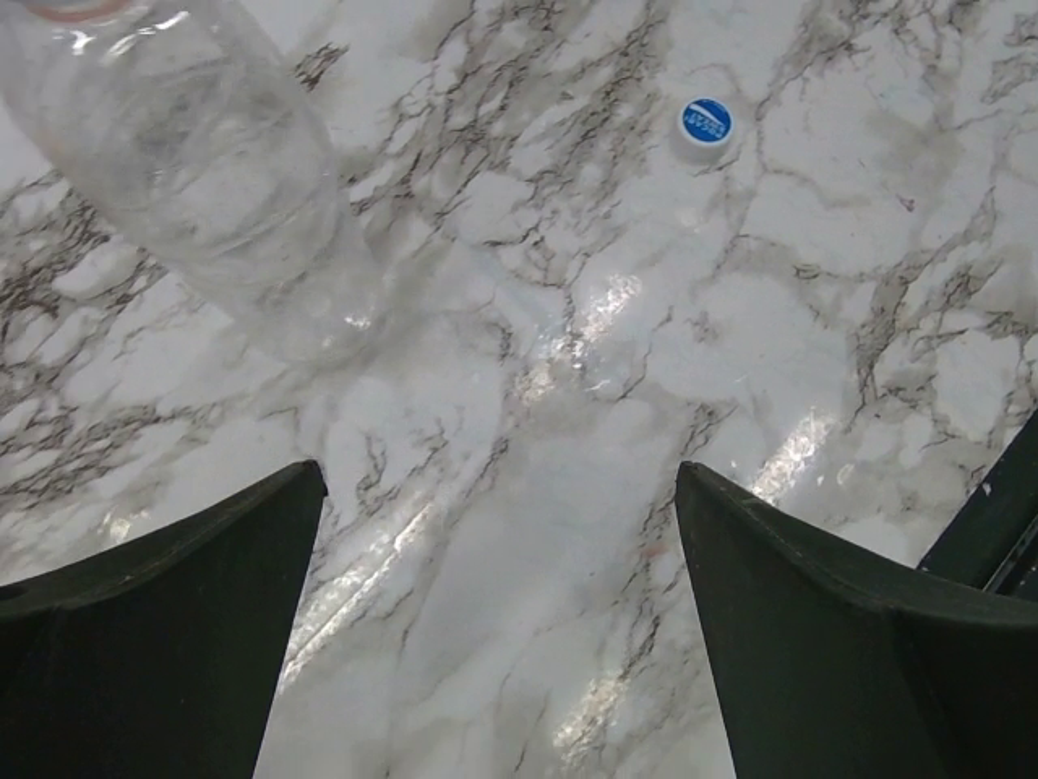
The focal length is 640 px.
Q: From the camera's viewpoint, would 'go left of the cap at pixel [704, 120]' be a good hint for finding the bottle at pixel [167, 109]?
A: Yes
Q: Suppose the bottle at pixel [167, 109] and a cup placed at the exact middle of the image trade positions. Which way does the cup travel, left or right?
A: Left
Q: Measured horizontally, which side edge of the photo is a shorter distance from the cap at pixel [704, 120]: left or right?
A: Right
Q: If an ultrasonic sensor beside the lens pinged both, which echo would return first: the bottle at pixel [167, 109] or the cap at pixel [704, 120]?
A: The bottle
Q: Someone says the bottle at pixel [167, 109] is nearer to the camera than the cap at pixel [704, 120]. Are they right?
A: Yes
